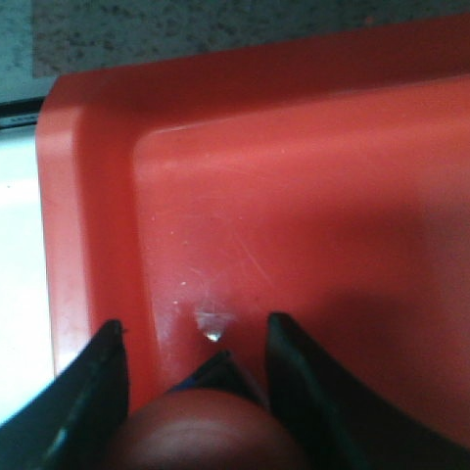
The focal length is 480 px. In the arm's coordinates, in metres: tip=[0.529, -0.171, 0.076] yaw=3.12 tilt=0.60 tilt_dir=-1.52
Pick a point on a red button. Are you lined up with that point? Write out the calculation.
Red button: at (205, 431)
Where the gripper would land if lowered straight down: (210, 352)
Error right in the picture ≈ 0.001 m
Error up in the picture ≈ -0.012 m
Picture right, in the arm's axes = (cos(yaw), sin(yaw)) = (cos(3.12), sin(3.12)) = (-1.000, 0.022)
Picture up, in the arm's axes = (-sin(yaw), cos(yaw)) = (-0.022, -1.000)
Move = error right * picture right + error up * picture up = 0.001 * (-1.000, 0.022) + (-0.012) * (-0.022, -1.000) = (-0.001, 0.012) m
Goal = tip + move = (0.529, -0.171) + (-0.001, 0.012) = (0.528, -0.159) m
Distance to move = sqrt((-0.001)^2 + 0.012^2) = 0.012 m
Lined up (within 0.02 m)? 0.012 < 0.02, so yes
